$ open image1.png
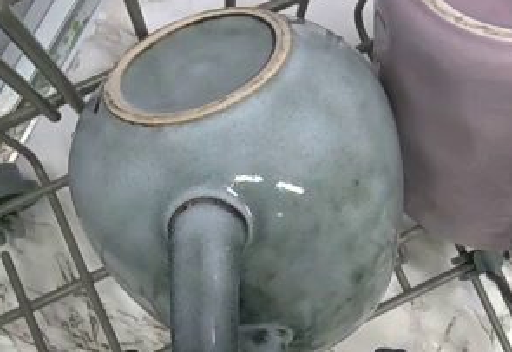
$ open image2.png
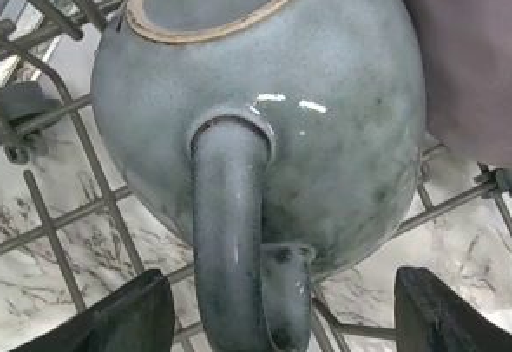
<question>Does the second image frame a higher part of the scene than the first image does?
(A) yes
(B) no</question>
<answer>(B)</answer>
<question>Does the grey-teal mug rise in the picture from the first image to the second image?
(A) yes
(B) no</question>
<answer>(A)</answer>
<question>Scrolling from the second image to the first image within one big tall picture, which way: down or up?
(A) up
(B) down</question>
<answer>(A)</answer>
